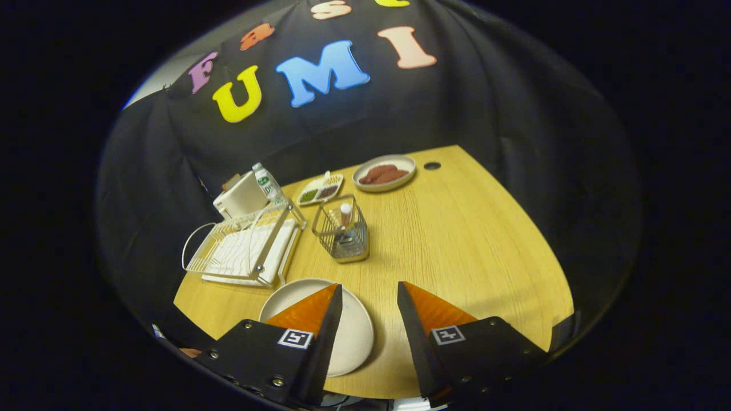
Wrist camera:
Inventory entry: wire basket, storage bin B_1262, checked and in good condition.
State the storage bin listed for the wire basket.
Bin B_1262
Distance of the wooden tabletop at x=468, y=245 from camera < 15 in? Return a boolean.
True
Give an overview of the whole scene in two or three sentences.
A two-jawed gripper with orange fingertips faces a light wooden table set with dishes, a wire basket and a white rack. A dark cloth hangs behind the table, decorated with large colourful letters.
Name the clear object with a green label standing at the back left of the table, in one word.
Bottle
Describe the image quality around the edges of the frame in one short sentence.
The wide-angle lens leaves the edges of the frame dark and the view strongly curved.
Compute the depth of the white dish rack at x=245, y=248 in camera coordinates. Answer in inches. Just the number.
18.0
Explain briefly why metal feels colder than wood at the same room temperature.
Metal conducts heat away from your skin faster than wood does.
